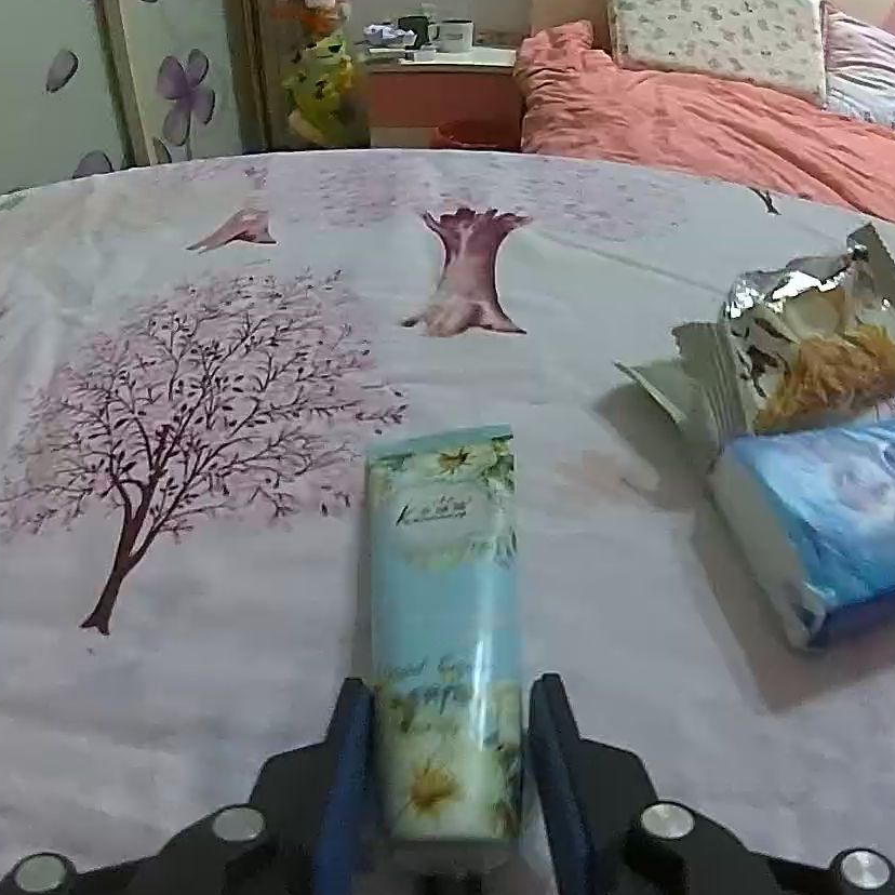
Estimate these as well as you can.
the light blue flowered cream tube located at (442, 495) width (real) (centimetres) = 2.7
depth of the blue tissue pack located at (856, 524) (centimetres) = 13.5
